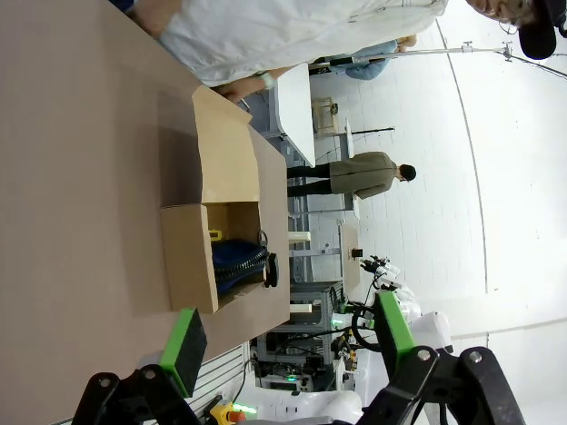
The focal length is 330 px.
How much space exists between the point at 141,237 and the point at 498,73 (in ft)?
17.327

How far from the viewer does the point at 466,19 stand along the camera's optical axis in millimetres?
4057

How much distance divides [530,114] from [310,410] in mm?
4891

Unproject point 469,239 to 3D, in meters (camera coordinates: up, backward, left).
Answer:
(-0.355, -3.927, -2.492)

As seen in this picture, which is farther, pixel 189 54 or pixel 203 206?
pixel 189 54

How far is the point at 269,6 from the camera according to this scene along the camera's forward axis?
51.8cm

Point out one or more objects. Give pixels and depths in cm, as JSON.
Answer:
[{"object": "box", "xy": [187, 257], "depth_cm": 51.8}, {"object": "pouch", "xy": [236, 264], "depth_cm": 56.7}]

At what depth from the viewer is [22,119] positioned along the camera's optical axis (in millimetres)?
279

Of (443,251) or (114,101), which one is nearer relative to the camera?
(114,101)

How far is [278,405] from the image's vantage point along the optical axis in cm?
86.9

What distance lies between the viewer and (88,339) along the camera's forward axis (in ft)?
1.152

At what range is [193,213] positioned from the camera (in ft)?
1.659

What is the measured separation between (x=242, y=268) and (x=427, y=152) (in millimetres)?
4331

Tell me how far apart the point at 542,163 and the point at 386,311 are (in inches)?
196.37

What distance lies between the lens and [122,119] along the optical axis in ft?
1.472

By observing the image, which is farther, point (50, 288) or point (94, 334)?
point (94, 334)

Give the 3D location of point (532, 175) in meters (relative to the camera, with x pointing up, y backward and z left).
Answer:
(0.516, -3.607, -3.423)

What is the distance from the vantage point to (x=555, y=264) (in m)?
3.348
